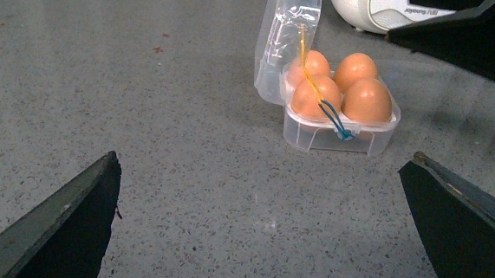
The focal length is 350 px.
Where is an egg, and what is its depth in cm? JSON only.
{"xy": [366, 101], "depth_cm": 29.1}
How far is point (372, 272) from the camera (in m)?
0.216
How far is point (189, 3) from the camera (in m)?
0.637
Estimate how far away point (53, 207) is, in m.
0.075
